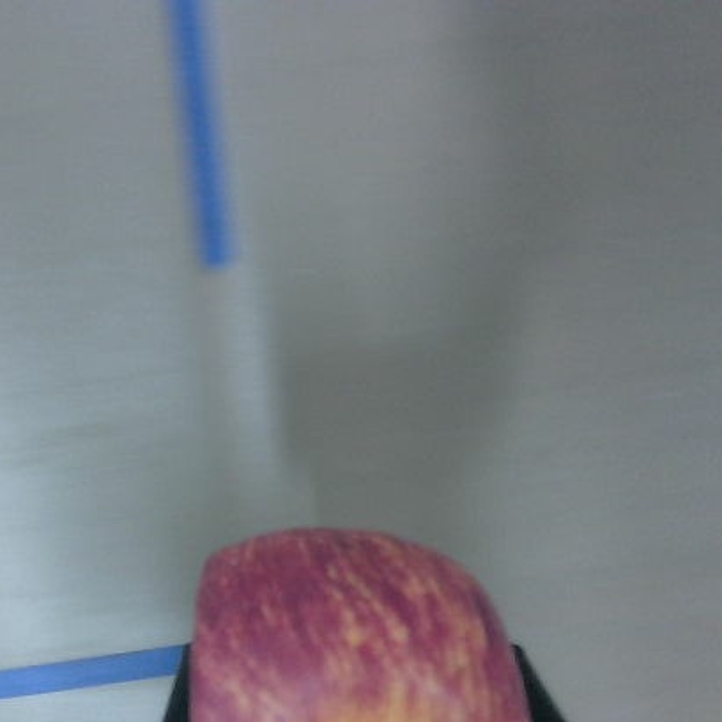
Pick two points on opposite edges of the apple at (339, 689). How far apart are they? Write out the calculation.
Actual span: about 5.0 cm
Edges: (190, 689), (522, 689)
Span in pixels = 522 - 190 = 332 px
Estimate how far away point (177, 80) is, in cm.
22.5
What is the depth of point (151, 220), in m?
0.233
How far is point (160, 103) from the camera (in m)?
0.227
